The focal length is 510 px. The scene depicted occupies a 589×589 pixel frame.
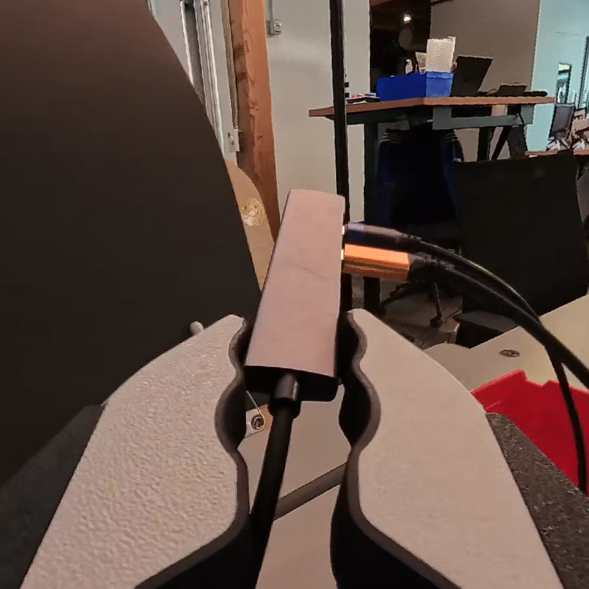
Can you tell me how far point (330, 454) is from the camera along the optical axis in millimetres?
589

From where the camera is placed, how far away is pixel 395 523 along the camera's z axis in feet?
0.226

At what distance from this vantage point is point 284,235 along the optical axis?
0.157 meters

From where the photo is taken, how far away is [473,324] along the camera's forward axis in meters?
1.271

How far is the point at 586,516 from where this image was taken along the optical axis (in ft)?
0.230

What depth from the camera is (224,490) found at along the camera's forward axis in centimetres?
7.4

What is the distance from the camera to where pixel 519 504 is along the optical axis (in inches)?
2.84

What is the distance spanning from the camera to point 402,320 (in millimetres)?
3110
